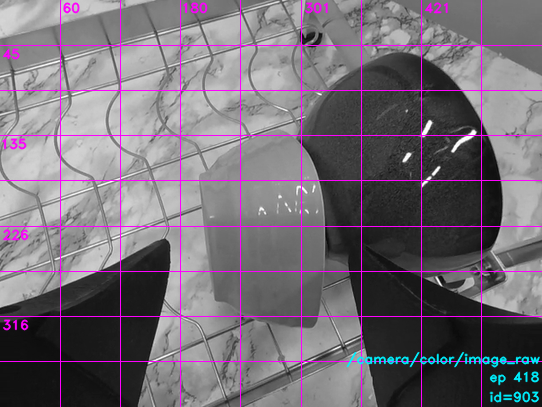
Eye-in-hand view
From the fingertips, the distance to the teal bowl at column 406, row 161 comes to seven centimetres.
